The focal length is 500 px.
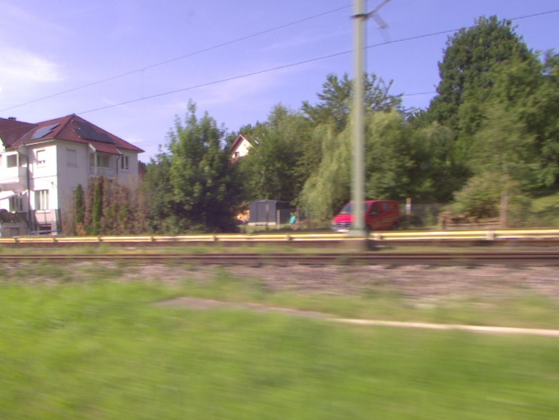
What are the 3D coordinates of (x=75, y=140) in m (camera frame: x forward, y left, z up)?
(45.43, 18.89, 6.14)

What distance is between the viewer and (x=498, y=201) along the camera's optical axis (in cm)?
2384

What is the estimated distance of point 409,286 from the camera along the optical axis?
25.9ft

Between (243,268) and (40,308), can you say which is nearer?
(40,308)

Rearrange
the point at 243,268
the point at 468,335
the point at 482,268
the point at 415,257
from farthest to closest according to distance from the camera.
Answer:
1. the point at 415,257
2. the point at 243,268
3. the point at 482,268
4. the point at 468,335

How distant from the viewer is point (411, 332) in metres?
5.56

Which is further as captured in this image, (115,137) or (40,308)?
(115,137)

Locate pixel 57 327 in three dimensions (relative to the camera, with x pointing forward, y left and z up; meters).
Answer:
(5.81, 2.69, -1.37)

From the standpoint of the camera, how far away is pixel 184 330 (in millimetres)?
5598

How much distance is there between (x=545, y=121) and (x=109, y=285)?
34943mm

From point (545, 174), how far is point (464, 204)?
13.7m

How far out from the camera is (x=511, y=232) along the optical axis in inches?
721

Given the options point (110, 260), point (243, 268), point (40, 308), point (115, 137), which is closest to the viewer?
point (40, 308)

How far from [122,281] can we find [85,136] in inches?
1642

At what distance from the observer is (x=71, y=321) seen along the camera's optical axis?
5.79 meters

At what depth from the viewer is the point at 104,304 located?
6.93 meters

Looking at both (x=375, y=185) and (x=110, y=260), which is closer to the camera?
(x=110, y=260)

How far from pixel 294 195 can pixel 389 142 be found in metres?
15.0

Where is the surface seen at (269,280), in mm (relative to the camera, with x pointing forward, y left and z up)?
(8646, 183, -1166)

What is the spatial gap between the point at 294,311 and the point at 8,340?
3624mm

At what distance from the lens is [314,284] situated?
8226 mm

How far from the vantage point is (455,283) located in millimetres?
7710

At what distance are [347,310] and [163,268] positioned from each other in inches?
188
